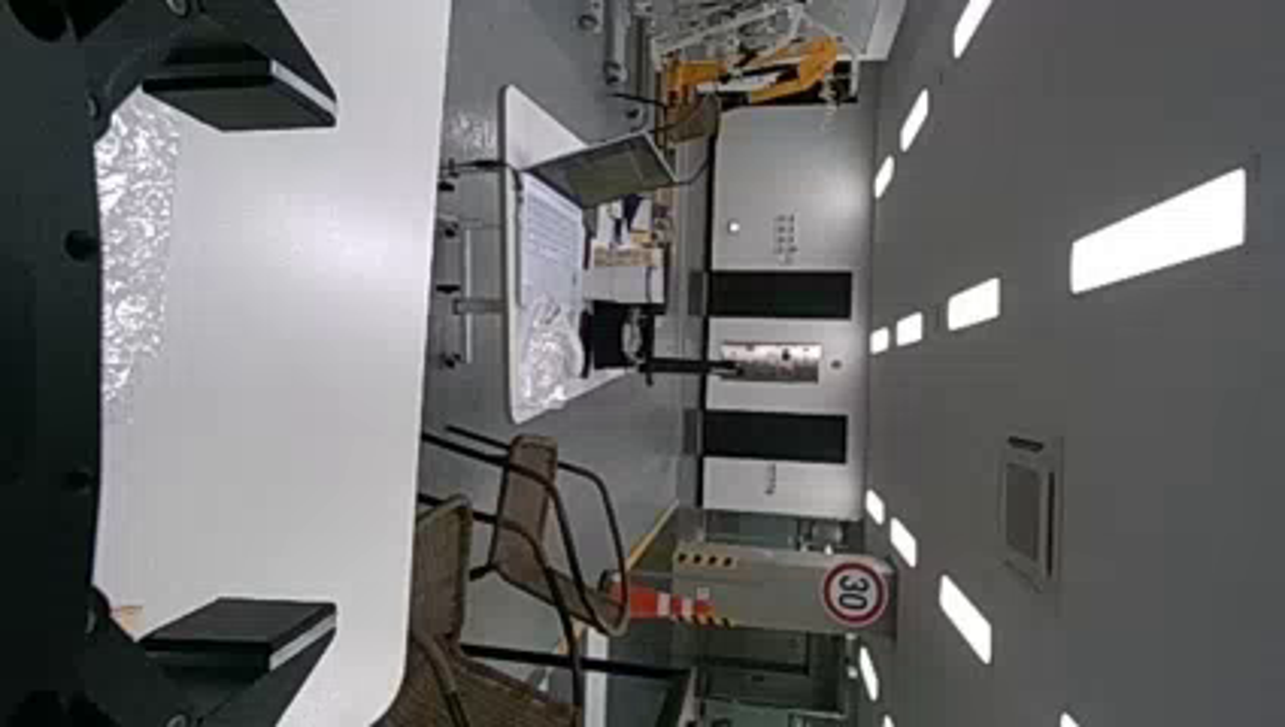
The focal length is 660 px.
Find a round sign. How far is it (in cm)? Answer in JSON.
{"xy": [853, 589], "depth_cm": 458.7}
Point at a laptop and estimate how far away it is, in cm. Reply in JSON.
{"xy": [613, 171], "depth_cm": 126.5}
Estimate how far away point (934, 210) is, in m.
6.474
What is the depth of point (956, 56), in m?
5.875
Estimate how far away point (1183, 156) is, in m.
2.573
